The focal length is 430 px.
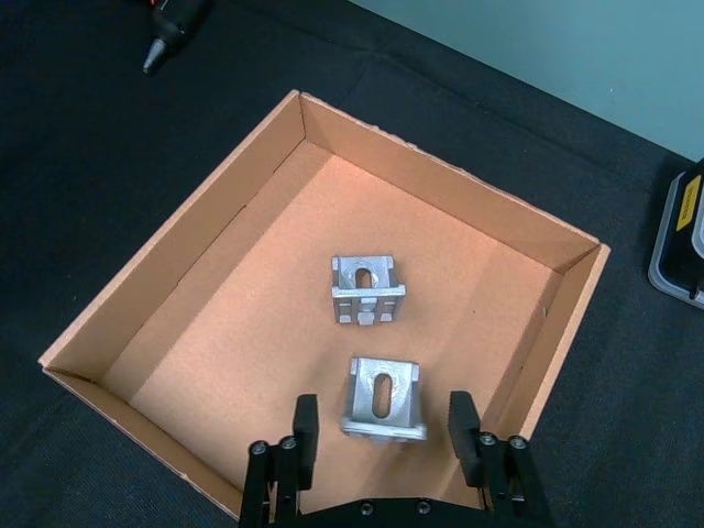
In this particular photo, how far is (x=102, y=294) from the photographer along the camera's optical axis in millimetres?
207

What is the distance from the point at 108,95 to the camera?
0.312m

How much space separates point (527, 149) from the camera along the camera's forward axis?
0.981ft

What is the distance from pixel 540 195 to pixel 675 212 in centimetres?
7.7

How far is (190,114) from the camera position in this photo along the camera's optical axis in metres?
0.307

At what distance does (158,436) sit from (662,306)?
0.939ft

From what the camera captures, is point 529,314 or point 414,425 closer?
point 414,425

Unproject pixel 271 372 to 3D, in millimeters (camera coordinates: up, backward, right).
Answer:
(-57, -230, -42)

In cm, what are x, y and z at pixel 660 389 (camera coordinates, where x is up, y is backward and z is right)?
(-6.8, -23.3, 16.8)

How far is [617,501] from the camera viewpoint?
0.210 meters

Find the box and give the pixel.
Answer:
(165,257)

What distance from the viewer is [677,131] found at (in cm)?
29.4

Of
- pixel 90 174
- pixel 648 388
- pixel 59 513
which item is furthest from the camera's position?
pixel 90 174

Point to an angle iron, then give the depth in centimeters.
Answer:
(381,384), 22.7 centimeters

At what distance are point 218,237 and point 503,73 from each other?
9.64 inches

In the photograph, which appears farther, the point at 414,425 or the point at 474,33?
the point at 474,33

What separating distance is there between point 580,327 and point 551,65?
0.190m

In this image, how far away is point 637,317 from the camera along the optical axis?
251 mm

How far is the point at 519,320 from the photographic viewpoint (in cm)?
24.6
